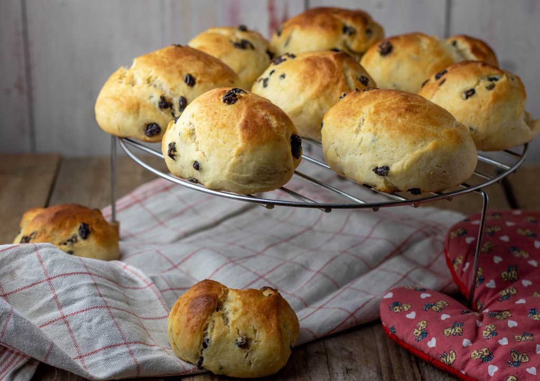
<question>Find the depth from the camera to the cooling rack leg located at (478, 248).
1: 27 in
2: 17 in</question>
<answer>1</answer>
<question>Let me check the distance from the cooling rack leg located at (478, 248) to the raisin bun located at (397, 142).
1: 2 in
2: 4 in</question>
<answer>2</answer>
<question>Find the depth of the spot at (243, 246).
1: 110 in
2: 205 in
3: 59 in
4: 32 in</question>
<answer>4</answer>
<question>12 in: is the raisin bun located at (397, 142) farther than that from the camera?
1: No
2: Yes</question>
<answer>2</answer>
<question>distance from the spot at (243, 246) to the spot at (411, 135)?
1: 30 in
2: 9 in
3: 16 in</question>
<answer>2</answer>
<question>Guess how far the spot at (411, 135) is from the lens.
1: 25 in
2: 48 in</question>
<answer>1</answer>
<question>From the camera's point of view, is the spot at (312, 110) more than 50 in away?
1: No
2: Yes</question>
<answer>1</answer>
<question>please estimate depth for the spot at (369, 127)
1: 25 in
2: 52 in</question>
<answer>1</answer>
